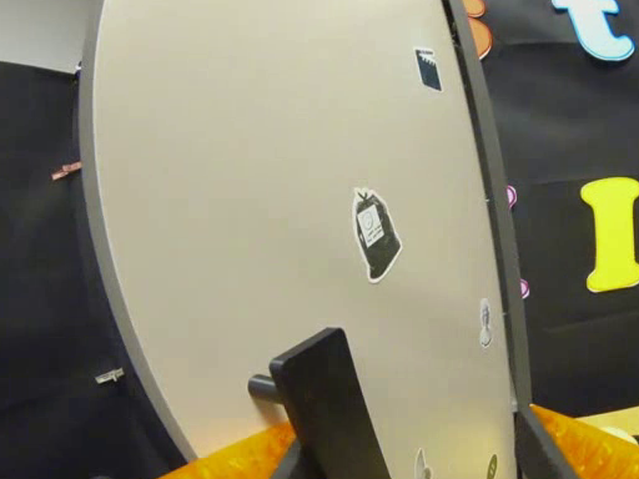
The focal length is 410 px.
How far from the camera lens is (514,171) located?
2.543ft

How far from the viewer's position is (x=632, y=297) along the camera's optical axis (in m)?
0.719

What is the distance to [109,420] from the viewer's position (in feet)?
3.204

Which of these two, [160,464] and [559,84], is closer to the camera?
[559,84]

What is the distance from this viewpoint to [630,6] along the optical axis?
1.997 feet

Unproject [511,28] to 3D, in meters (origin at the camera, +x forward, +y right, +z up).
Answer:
(0.727, 0.393, 0.554)

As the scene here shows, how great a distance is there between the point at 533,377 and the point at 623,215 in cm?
48.8

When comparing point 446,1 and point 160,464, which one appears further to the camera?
point 160,464

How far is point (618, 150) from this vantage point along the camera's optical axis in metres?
0.688

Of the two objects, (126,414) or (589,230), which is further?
(126,414)

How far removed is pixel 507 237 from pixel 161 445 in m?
1.240

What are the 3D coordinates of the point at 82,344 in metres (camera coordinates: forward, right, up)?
(1.003, -0.706, -0.330)

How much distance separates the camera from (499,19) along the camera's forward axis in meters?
0.732

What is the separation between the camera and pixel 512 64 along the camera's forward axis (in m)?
0.740

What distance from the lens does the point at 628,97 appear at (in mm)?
659

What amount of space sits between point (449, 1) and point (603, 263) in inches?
28.60

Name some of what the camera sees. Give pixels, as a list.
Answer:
- pale grey cabinet door (246,154)
- dark flat bar handle (346,447)

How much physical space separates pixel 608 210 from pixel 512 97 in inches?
13.93
